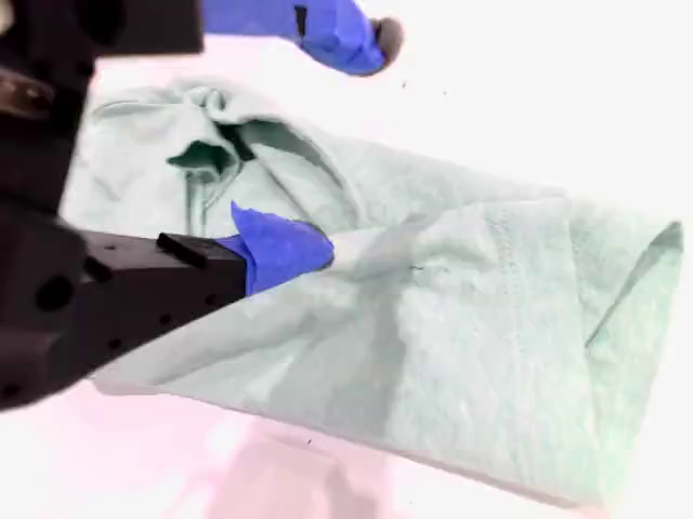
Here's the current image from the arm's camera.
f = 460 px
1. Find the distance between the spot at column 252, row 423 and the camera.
Approx. 0.186 m
